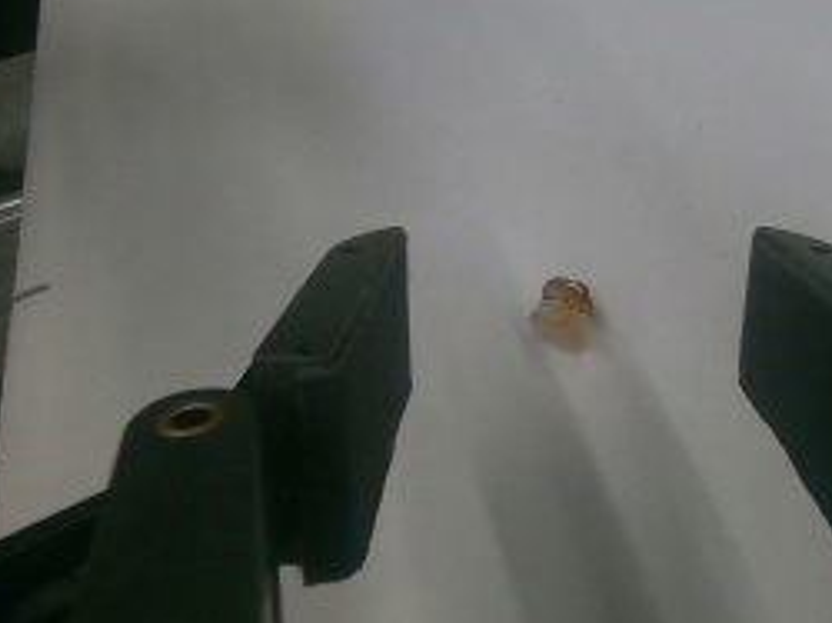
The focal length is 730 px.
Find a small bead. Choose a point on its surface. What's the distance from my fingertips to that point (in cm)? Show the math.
Where the fingertips would meet: pixel (558, 278), depth ≈ 11.2 cm
Small bead: pixel (564, 314), depth ≈ 13.7 cm
Ahead = object depth - fingertip depth = 13.7 - 11.2 = 2.5 cm
Right of the fingertips ≈ 0.3 cm
Down from the fingertips ≈ 0.8 cm
Total distance = sqrt(ahead^2 + right^2 + down^2) = sqrt(2.5^2 + 0.3^2 + 0.8^2) = 2.6 cm
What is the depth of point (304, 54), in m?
0.202
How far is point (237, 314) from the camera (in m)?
0.155
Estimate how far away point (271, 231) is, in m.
0.167
